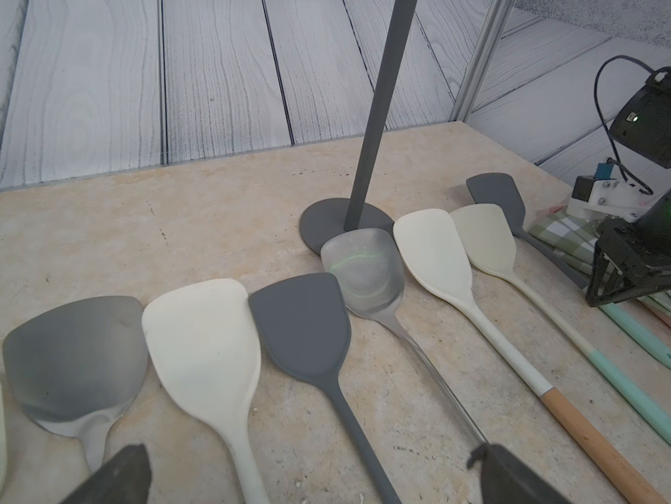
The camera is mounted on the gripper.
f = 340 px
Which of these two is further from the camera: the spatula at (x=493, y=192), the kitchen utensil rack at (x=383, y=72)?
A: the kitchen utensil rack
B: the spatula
B
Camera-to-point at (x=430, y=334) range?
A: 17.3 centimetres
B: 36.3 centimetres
B
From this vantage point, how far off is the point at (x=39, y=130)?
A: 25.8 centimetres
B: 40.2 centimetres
B
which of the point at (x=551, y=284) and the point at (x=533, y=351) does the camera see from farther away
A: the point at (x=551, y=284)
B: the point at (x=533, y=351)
A
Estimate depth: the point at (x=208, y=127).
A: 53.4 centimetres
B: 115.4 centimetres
A
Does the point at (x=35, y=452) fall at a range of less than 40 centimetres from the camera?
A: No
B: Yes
B
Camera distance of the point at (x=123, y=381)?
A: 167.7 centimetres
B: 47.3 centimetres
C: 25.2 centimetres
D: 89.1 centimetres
C
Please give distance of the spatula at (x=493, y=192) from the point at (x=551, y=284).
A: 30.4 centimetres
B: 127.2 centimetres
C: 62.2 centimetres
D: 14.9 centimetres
D
